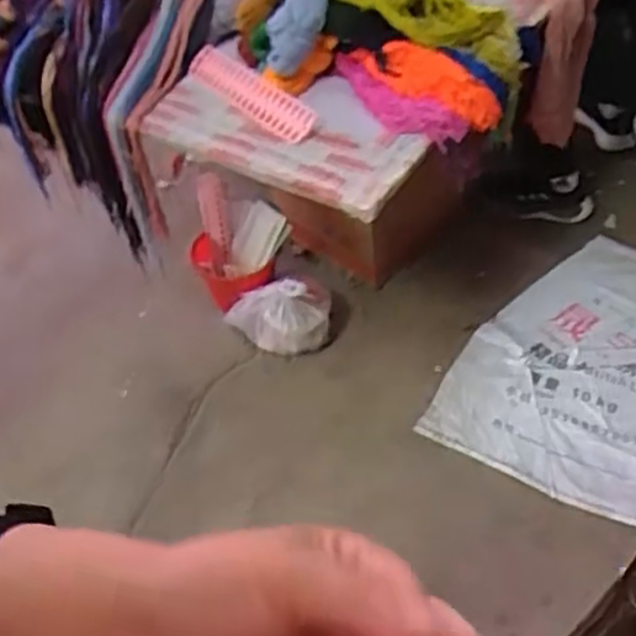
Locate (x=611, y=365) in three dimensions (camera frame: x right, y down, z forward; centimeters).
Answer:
(59.6, 9.6, 157.0)

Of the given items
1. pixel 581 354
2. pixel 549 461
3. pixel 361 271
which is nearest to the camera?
pixel 549 461

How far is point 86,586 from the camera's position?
10.92 inches

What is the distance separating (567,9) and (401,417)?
84.8 centimetres

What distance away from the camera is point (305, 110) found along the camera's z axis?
3.972 feet

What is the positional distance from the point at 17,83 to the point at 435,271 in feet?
3.17

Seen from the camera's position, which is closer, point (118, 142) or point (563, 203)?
point (118, 142)

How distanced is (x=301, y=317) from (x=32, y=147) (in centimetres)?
60.4

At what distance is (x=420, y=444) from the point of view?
154.1cm

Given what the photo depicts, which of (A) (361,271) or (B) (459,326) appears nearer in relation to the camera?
(B) (459,326)

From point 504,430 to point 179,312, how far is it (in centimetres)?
77.7

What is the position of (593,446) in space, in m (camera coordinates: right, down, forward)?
(0.520, 0.243, 1.457)

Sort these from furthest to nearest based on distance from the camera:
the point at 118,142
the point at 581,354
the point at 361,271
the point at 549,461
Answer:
1. the point at 361,271
2. the point at 581,354
3. the point at 549,461
4. the point at 118,142

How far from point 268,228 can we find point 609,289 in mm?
763

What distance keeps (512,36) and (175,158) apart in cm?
106.2

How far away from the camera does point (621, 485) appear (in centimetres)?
136.8

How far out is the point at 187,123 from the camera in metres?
1.22

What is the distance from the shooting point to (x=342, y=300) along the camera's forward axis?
189.1 cm

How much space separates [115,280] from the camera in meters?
1.89

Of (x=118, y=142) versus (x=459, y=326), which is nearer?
(x=118, y=142)

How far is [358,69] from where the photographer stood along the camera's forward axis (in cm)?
125.7

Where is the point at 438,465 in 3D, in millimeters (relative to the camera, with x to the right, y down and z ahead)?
(237, 291, 1524)

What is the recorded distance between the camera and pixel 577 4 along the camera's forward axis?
1.48 metres
